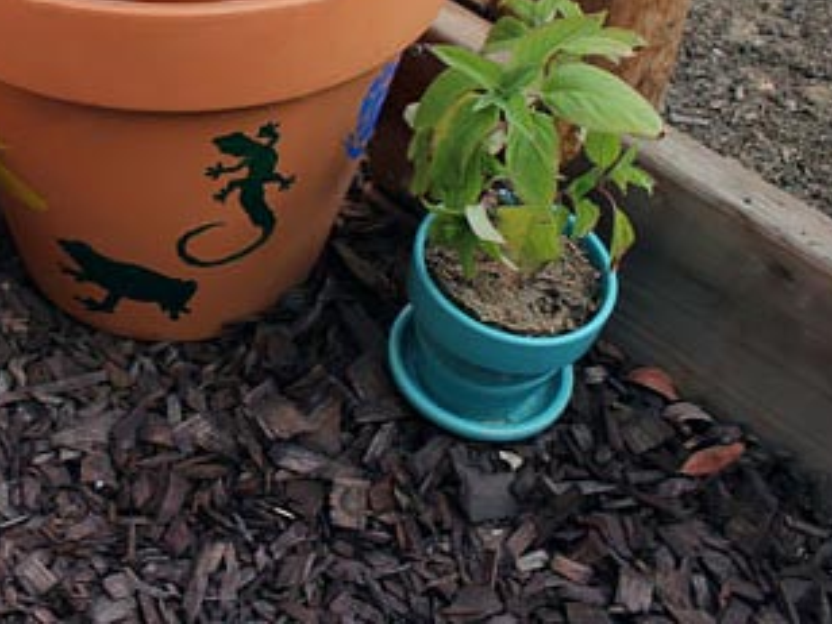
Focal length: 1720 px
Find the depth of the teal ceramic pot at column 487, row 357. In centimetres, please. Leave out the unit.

103.8

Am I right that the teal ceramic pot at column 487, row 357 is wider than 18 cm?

no

